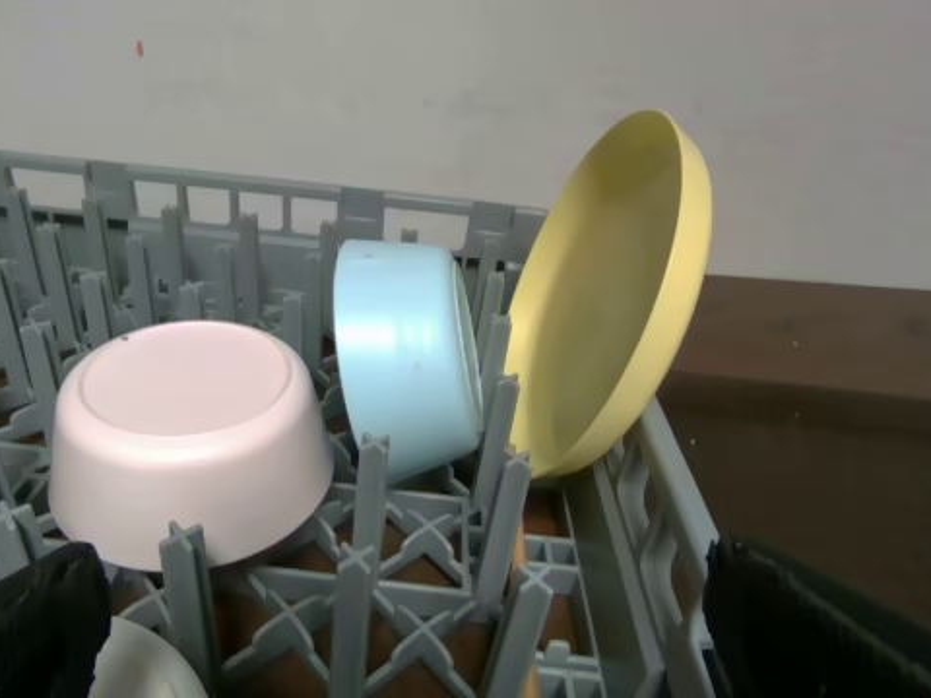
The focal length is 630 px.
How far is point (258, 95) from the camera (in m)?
0.54
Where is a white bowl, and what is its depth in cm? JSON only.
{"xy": [191, 446], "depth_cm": 22.2}
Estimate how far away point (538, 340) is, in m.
0.38
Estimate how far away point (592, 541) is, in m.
0.27
